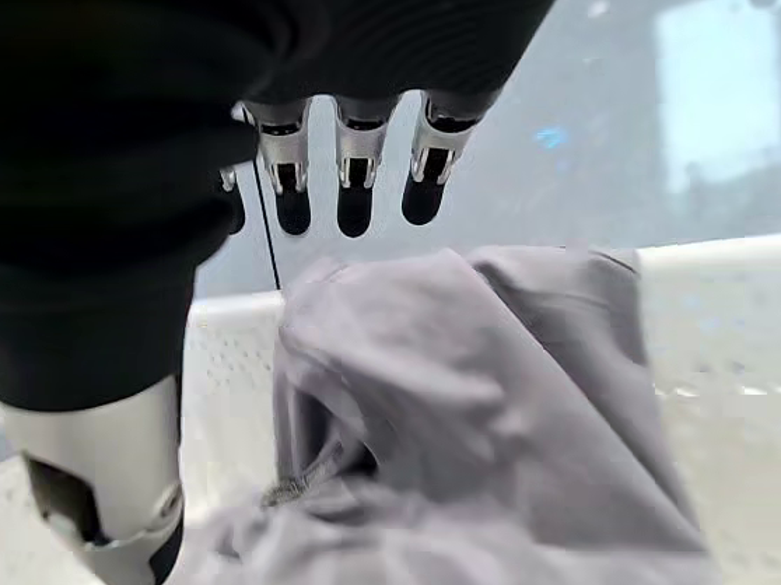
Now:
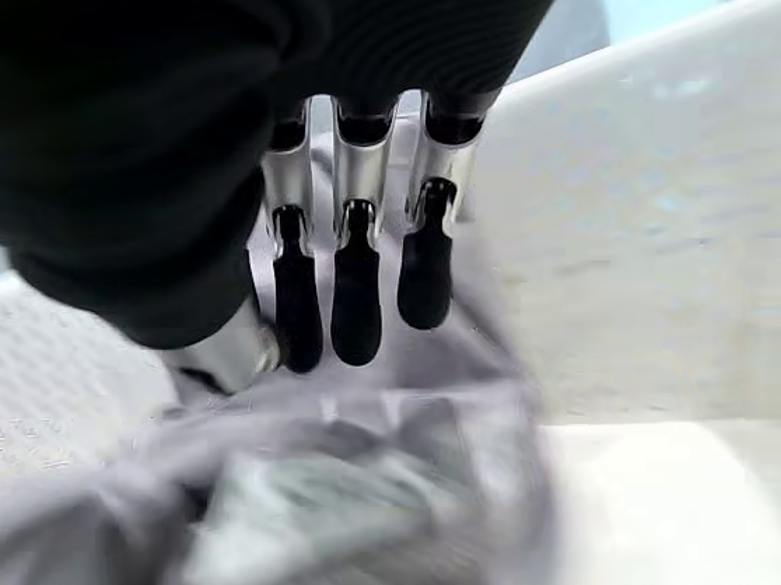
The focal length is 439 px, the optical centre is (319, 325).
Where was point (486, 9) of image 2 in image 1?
on the gripper
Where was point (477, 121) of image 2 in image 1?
on the gripper
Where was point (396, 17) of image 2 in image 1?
on the gripper
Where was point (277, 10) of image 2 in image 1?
on the gripper
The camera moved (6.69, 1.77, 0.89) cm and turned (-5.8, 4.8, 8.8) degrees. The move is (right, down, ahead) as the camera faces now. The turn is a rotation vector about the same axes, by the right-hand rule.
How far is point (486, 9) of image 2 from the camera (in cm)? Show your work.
Match in image 1: it moves with the camera, so can't triangulate
Estimated depth: about 6.0 cm
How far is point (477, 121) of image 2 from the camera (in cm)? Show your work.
Match in image 1: it moves with the camera, so can't triangulate
Estimated depth: about 10.1 cm
